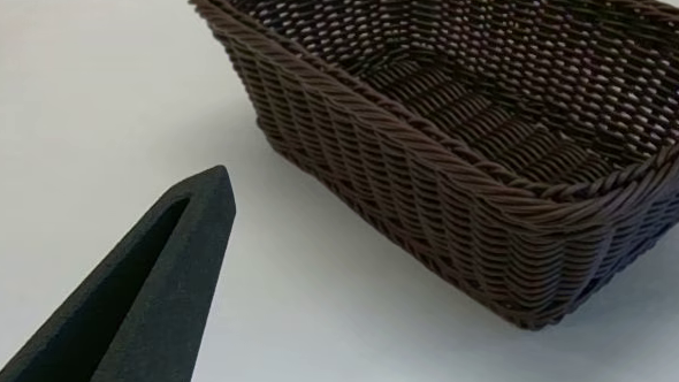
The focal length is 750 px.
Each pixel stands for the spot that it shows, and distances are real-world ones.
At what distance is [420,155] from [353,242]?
10.6 cm

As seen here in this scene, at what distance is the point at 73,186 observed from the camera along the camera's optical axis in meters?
0.456

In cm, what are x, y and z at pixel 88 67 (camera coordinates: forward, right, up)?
(58.2, -18.1, 9.0)

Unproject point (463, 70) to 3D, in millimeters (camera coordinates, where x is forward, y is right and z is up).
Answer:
(505, 86, 82)

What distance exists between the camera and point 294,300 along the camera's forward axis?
1.182ft

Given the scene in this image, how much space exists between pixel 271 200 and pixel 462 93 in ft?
0.498

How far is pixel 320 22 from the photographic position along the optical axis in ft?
1.607

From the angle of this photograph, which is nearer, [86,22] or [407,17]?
[407,17]

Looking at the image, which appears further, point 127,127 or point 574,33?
point 127,127

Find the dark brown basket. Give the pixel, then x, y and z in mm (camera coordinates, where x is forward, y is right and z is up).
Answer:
[489,109], at (472, 97, 52)

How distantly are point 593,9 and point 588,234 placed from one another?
19.1 centimetres

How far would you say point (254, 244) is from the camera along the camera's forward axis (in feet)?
1.302

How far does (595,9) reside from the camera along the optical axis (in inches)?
16.06

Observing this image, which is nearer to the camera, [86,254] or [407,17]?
[86,254]

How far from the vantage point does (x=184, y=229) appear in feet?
0.354

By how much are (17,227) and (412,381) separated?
0.794 ft

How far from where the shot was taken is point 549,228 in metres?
0.263

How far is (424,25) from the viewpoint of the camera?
523 mm
